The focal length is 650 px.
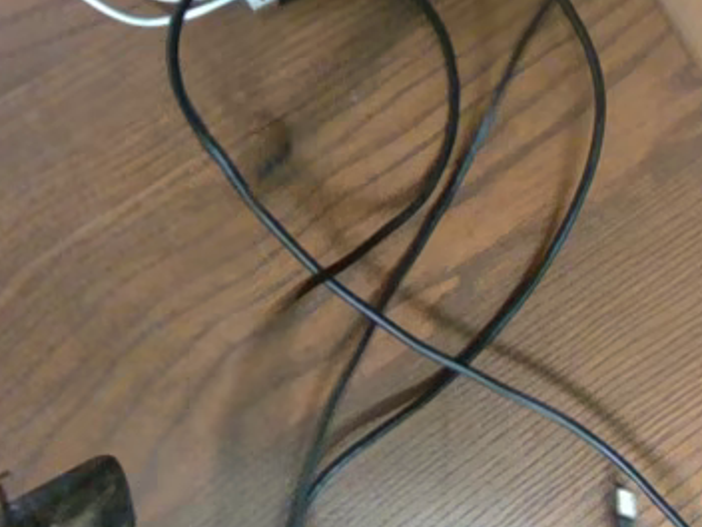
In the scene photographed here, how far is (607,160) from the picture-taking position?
29.4 cm

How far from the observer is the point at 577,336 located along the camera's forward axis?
288mm

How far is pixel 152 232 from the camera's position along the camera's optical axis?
0.993ft

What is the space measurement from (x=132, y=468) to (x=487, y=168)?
207mm

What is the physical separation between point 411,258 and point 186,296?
0.102 m

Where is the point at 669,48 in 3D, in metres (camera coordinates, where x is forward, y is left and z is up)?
(0.297, -0.153, 0.104)

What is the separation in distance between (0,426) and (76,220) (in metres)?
0.094

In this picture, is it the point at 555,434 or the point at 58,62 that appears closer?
the point at 555,434

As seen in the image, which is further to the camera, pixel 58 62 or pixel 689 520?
pixel 58 62

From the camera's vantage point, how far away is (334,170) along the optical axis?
0.986ft

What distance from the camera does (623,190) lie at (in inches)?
11.52

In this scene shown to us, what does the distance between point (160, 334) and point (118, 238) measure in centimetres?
4.6

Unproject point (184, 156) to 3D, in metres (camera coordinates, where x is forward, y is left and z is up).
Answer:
(0.305, 0.073, 0.048)

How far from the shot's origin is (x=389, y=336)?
292mm

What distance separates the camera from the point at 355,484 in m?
0.288

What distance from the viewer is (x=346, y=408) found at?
0.291 metres

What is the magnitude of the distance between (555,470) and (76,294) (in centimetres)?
22.8

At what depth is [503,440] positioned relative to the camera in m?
0.286

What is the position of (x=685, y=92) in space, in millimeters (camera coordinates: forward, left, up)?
(295, -161, 83)
